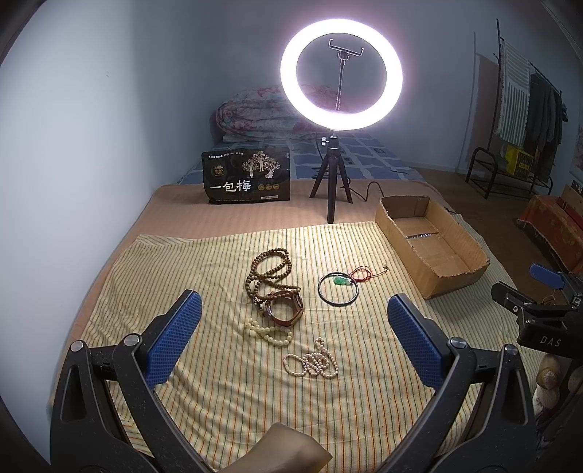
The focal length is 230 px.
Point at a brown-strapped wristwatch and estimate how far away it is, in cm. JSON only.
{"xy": [286, 309], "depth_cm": 34.1}
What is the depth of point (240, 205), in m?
0.60
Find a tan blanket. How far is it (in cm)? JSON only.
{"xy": [233, 215], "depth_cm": 56.3}
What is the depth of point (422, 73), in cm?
129.6
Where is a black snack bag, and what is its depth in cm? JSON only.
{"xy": [246, 175], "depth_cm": 57.7}
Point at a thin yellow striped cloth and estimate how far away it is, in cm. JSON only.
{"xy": [226, 400], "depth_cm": 22.1}
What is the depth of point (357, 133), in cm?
143.4
